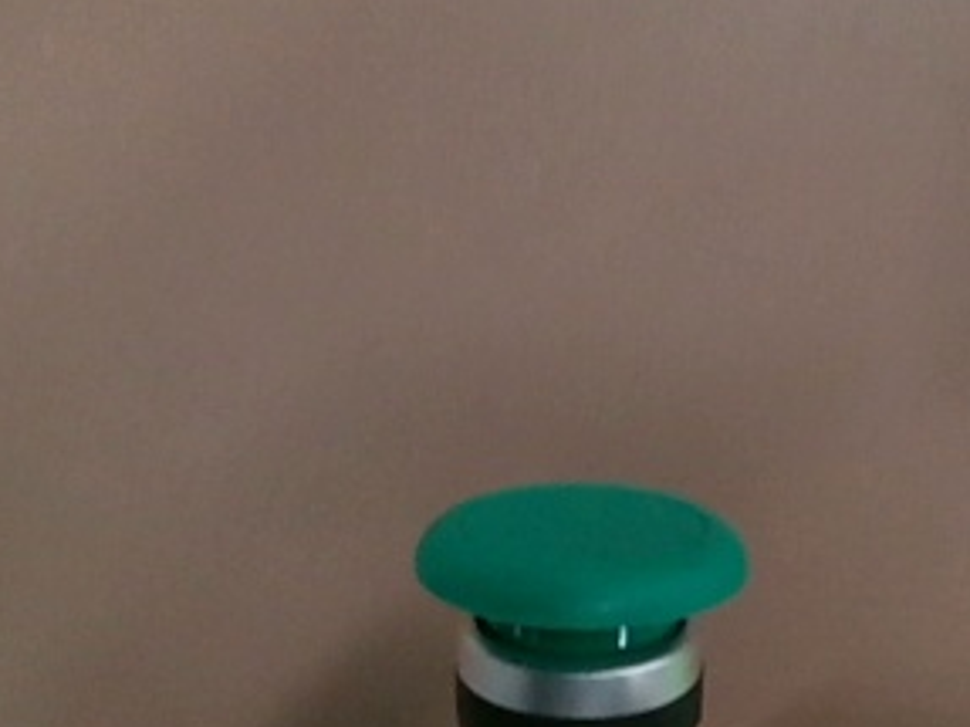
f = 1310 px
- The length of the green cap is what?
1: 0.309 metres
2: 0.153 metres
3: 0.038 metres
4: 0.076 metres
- 3
